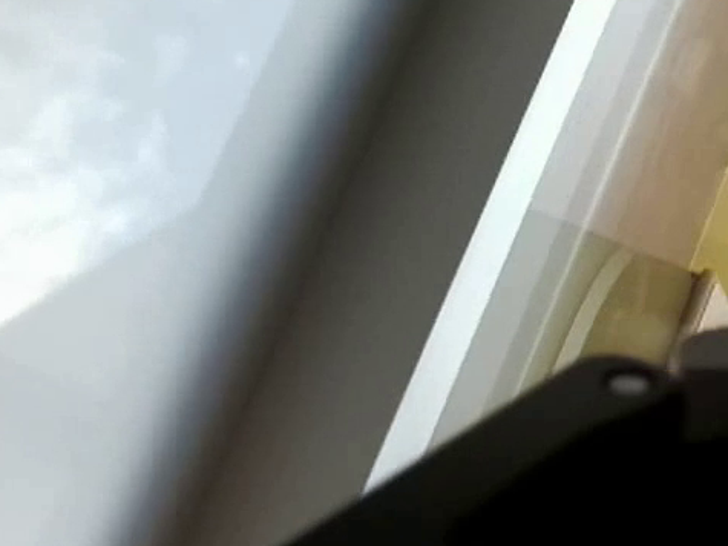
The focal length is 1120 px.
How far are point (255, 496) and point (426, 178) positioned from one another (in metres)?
0.25

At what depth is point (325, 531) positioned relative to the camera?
9.9 centimetres

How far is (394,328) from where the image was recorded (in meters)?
0.81

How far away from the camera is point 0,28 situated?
1.629 feet

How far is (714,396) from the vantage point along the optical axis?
0.12 m

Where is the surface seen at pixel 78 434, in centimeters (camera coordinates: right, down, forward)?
(-15.2, 8.7, 67.5)

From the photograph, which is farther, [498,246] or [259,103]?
[498,246]

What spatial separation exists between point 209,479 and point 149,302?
0.21 m

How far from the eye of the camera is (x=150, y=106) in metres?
0.61

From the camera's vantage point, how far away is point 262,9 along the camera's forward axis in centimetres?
65.8

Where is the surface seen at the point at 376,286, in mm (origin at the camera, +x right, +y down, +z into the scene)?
(10, 9, 820)

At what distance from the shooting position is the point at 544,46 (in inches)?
31.75

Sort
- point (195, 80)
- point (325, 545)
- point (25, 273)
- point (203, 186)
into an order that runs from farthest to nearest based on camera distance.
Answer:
point (203, 186) → point (195, 80) → point (25, 273) → point (325, 545)

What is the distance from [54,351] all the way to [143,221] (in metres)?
0.08

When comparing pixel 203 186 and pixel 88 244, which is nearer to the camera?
pixel 88 244

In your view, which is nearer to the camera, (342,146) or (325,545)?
(325,545)

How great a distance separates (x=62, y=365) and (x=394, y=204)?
0.905 feet

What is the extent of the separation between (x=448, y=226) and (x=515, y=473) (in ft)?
2.32

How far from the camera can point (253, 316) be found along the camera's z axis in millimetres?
806

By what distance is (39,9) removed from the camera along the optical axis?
1.675 ft

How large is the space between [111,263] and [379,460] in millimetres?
263

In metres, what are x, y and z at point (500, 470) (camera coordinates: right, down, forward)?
(0.013, 0.018, 0.106)

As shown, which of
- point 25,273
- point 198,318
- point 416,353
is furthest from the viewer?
point 416,353
